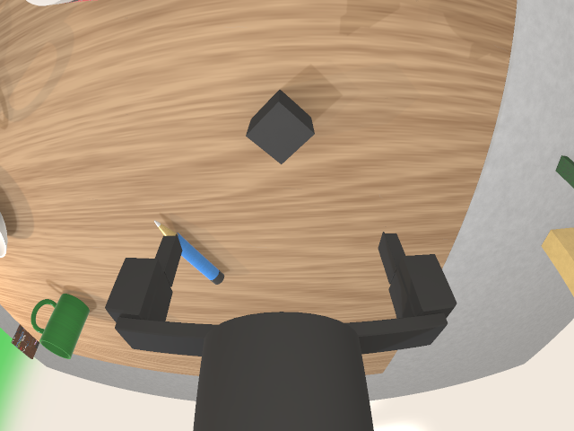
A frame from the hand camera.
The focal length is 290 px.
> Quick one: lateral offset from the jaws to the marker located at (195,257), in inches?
left by 4.0 inches
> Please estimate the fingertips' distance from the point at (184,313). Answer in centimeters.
37.5 centimeters
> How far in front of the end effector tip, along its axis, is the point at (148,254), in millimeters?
144 millimeters
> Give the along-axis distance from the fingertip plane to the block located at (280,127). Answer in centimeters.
10.5 centimeters
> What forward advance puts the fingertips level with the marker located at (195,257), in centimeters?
12.8 centimeters
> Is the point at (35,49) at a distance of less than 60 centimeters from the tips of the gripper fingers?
yes
